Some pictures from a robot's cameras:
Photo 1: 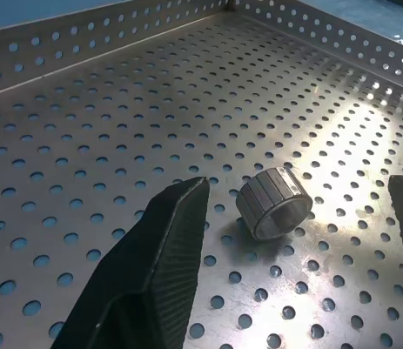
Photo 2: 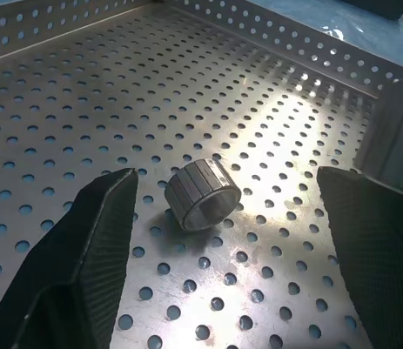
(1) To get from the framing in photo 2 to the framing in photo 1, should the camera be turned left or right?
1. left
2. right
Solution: 1.
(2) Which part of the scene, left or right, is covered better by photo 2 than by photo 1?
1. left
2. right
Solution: 2.
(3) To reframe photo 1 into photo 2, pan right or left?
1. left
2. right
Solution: 2.
